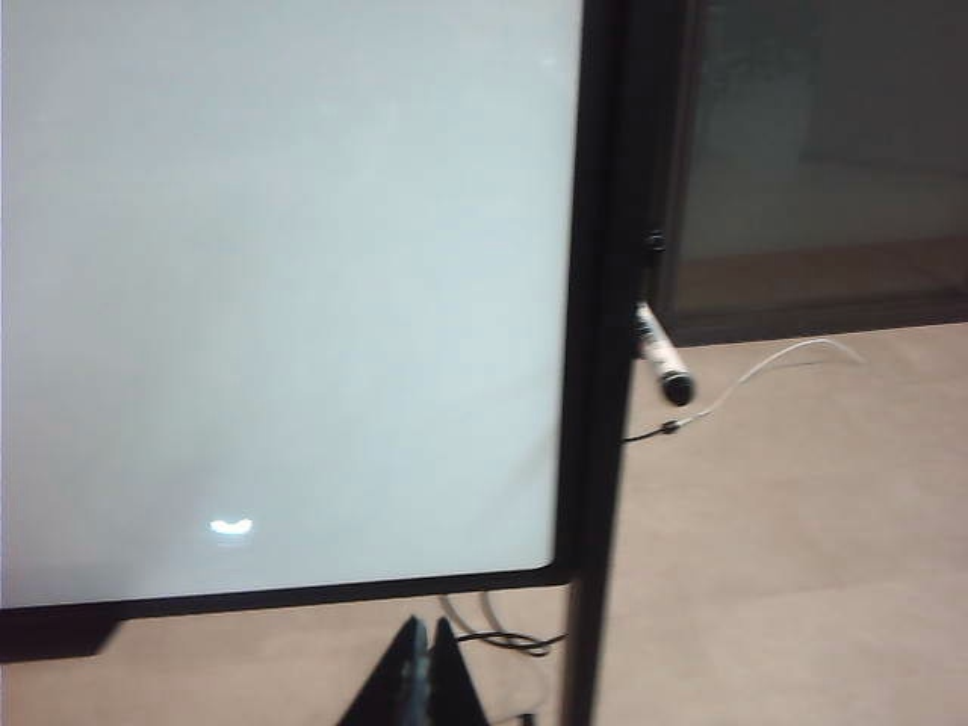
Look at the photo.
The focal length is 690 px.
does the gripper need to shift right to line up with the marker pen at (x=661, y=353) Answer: Yes
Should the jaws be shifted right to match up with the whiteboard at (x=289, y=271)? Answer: No
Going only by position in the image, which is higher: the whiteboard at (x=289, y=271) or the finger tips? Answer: The whiteboard at (x=289, y=271)
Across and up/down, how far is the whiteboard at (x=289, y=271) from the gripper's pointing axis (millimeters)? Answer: left by 96; down by 58
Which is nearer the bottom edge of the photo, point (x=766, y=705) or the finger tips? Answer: Point (x=766, y=705)
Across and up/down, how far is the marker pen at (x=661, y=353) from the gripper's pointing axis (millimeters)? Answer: right by 89; down by 95
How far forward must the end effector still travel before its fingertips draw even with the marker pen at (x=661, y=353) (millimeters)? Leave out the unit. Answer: 236
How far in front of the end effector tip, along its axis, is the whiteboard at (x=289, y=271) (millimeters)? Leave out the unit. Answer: 248
